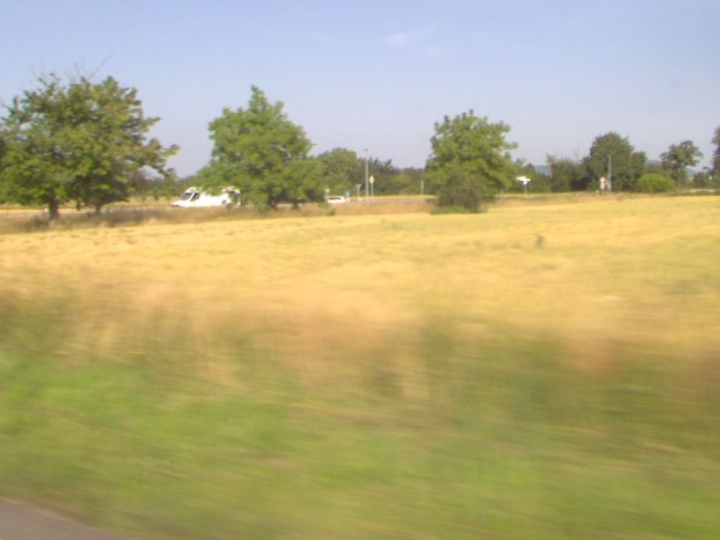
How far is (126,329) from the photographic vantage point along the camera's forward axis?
27.2 ft

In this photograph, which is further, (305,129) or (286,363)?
(305,129)

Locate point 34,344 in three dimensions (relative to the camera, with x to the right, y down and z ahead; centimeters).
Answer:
(-324, 70, 865)

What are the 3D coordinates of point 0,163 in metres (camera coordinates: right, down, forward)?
(-16.61, -4.76, 39.65)

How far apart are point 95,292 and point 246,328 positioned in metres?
2.34

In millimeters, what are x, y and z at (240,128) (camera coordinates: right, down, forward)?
(-7516, -8549, 54053)

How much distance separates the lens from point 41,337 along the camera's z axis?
8755 mm

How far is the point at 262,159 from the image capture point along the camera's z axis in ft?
167

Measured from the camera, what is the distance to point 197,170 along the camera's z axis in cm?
5386

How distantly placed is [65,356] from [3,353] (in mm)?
614

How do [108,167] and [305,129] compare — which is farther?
[305,129]

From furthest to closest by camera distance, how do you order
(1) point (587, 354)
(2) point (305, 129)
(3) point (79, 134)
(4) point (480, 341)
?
(2) point (305, 129)
(3) point (79, 134)
(4) point (480, 341)
(1) point (587, 354)

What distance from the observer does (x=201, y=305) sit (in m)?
8.03

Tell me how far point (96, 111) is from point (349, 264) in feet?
86.8

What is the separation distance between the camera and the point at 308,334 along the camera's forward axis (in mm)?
7043

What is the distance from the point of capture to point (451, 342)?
6.30 meters

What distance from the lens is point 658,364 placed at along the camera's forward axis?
207 inches

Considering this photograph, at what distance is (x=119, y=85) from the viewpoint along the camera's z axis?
145 ft

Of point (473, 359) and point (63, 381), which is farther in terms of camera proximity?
point (63, 381)

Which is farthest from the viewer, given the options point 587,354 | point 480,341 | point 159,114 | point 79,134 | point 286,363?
point 159,114

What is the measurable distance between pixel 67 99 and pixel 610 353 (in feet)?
118

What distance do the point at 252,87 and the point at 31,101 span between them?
16.8m

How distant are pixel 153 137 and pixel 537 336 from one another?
38702 millimetres
